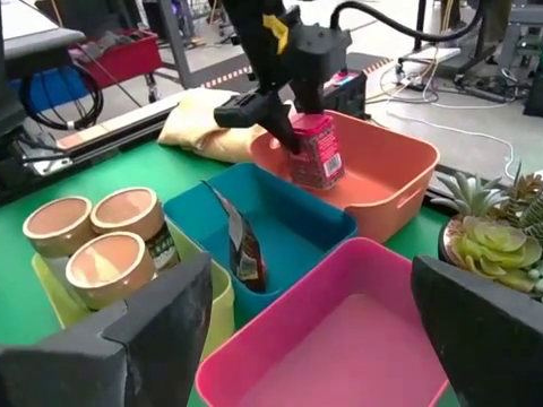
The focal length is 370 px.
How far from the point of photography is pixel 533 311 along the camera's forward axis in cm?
6.8

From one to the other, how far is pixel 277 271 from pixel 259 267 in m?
0.055

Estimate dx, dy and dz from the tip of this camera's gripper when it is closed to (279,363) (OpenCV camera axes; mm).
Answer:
(-6, 115, 199)

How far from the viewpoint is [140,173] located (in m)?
0.607

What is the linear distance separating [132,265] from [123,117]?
60.8 centimetres

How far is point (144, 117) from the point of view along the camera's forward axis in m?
0.767

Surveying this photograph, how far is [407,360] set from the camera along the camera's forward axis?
29.7 centimetres

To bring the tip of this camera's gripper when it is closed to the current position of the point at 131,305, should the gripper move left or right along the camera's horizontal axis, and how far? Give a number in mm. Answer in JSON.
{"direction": "left", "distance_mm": 40}

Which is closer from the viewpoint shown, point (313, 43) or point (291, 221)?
point (313, 43)

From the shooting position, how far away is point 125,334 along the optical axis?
2.41 inches

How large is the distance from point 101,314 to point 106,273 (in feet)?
0.729

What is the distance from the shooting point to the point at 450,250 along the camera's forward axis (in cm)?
30.6

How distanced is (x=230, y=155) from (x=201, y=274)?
49.5cm

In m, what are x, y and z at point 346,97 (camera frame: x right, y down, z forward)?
(0.446, -0.627, 2.182)

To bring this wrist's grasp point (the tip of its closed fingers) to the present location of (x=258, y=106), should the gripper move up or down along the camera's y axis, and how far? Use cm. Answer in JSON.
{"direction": "up", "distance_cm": 11.6}

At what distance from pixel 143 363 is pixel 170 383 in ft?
0.052

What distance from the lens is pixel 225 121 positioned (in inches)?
14.86

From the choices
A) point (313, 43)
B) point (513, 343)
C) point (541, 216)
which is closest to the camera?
point (513, 343)

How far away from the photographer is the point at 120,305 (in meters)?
0.072

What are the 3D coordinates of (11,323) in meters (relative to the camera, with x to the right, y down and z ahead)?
(-0.271, 0.125, 0.388)

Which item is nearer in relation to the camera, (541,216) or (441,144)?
(541,216)

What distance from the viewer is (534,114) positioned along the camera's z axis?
2.472m

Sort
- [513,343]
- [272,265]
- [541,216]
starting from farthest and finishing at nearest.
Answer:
[272,265], [541,216], [513,343]

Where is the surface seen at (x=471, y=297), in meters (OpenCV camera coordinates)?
(0.043, 0.020, 0.079)

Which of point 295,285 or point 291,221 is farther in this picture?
point 291,221

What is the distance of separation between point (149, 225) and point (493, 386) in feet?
0.960

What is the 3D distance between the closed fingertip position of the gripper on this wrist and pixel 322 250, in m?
0.304
